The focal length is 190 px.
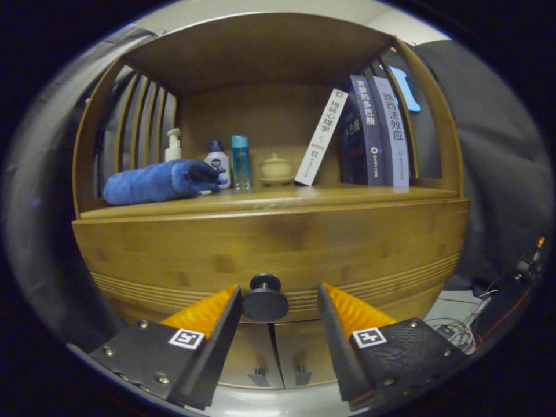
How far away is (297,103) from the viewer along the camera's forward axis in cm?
48.2

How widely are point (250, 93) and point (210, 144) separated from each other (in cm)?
23.5

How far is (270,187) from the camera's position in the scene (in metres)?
0.364

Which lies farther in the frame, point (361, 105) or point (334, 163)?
point (334, 163)

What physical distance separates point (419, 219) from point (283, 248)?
0.138 m

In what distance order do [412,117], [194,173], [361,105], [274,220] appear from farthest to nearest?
[412,117] → [361,105] → [194,173] → [274,220]

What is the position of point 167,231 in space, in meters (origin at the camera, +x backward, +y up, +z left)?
(-0.144, -0.022, 0.096)

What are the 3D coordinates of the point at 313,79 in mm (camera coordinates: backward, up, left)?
(-430, 444, -101)

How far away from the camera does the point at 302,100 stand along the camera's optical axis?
0.481 meters

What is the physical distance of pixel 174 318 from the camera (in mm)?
79

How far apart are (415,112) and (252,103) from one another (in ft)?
2.228

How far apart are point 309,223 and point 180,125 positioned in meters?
0.541

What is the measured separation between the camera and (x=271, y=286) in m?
0.144

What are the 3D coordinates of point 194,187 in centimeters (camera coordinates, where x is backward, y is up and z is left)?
(-24.0, 3.3, 11.3)

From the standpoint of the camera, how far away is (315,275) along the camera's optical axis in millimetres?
153

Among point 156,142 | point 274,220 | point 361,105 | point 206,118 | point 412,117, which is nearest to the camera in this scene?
point 274,220

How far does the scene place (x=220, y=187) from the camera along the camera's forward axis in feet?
1.400

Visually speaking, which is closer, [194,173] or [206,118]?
[194,173]

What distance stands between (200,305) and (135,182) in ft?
0.688

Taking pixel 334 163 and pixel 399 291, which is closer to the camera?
pixel 399 291

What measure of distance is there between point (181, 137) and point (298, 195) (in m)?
0.476

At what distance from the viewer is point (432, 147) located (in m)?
0.577

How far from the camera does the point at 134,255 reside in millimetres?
144
